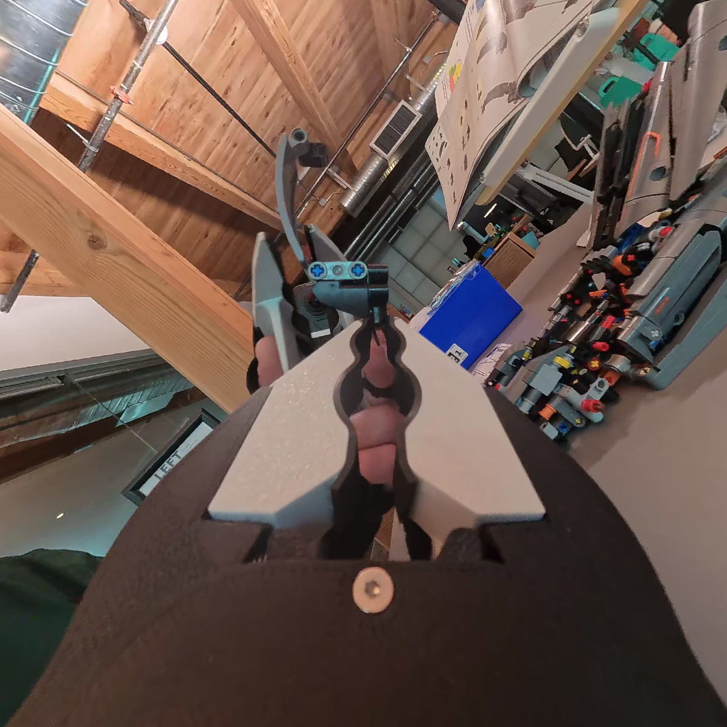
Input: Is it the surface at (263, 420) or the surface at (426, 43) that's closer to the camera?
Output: The surface at (263, 420)
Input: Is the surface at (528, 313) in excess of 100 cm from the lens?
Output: No
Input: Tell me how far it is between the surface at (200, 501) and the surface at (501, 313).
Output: Roughly 53.7 cm
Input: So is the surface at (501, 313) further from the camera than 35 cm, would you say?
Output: Yes
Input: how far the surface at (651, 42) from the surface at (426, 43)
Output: Roughly 349.1 cm
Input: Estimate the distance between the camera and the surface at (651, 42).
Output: Roughly 203.6 cm
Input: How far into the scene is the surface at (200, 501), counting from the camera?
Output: Roughly 6.7 cm
